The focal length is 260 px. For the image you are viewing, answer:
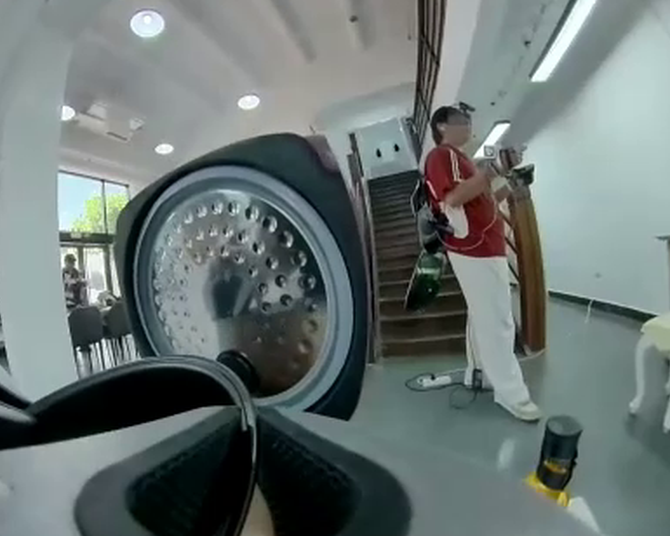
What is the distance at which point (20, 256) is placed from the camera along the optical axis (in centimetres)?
53.1

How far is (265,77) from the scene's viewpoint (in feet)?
17.419

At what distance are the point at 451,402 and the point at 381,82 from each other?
646.5cm

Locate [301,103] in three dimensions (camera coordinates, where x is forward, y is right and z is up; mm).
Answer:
(5822, -602, 4005)

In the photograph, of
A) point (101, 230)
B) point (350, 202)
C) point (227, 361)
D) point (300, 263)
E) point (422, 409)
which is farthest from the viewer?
point (101, 230)

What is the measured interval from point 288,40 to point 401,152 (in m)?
3.463

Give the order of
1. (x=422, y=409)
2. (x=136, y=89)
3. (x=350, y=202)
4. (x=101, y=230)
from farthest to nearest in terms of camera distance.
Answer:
(x=101, y=230), (x=136, y=89), (x=422, y=409), (x=350, y=202)

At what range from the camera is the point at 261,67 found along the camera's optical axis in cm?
495.2

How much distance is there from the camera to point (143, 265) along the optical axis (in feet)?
0.727

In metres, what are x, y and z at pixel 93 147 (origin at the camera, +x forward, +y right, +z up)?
(4.124, -5.483, 3.055)

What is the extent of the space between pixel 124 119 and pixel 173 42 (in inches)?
88.34

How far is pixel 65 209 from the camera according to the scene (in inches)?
149.85

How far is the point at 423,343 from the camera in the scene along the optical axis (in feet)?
7.461

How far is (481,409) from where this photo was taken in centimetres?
134.4

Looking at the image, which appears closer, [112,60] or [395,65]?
[112,60]

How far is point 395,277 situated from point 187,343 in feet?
9.778

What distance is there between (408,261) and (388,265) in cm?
23.5

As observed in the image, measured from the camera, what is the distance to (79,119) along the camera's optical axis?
3.339 meters

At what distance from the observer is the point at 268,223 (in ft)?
0.621

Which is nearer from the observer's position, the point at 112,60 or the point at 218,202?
the point at 218,202

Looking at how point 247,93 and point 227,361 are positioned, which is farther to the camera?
point 247,93

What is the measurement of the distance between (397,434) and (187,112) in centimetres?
711.8

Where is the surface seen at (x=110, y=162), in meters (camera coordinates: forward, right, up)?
(4.864, -5.612, 2.904)
